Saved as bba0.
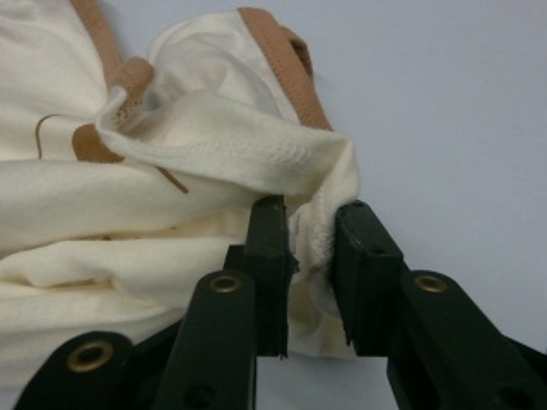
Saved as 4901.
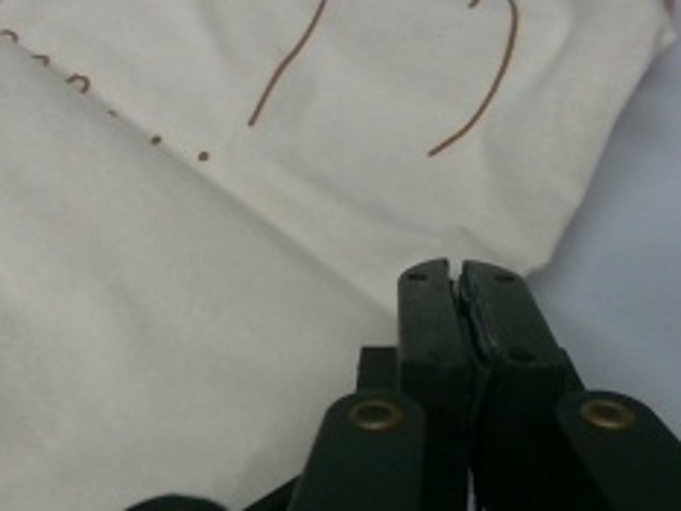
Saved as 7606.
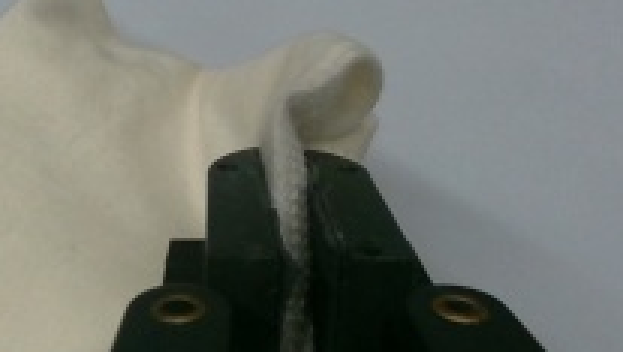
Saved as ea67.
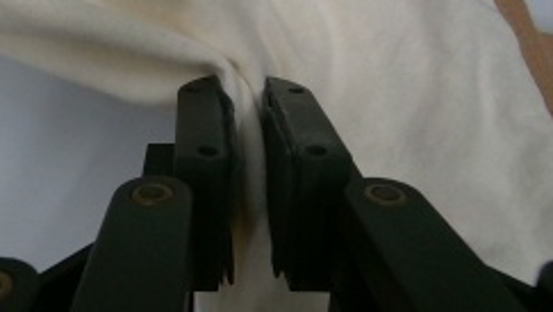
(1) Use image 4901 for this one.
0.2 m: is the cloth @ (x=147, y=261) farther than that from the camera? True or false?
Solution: False.
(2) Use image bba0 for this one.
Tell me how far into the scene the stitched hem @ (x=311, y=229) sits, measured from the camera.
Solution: 0.096 m.
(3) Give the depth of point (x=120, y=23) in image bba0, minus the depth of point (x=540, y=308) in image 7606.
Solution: 0.046 m.
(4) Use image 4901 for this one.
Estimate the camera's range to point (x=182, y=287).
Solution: 0.114 m.
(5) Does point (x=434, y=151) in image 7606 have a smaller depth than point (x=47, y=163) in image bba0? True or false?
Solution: False.
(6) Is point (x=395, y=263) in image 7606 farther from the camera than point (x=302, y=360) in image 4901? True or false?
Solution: False.
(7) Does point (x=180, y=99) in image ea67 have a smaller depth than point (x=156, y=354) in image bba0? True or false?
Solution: False.
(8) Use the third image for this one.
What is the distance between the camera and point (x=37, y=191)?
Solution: 0.159 m.
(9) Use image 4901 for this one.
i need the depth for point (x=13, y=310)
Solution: 0.116 m.
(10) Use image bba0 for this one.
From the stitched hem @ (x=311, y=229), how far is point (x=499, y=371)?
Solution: 0.054 m.
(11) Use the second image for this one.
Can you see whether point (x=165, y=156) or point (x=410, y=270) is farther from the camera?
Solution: Point (x=165, y=156).
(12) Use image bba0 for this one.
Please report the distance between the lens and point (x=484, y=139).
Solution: 0.176 m.
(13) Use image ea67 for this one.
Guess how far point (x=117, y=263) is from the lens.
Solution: 0.059 m.
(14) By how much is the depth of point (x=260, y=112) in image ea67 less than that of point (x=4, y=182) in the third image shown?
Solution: 0.049 m.
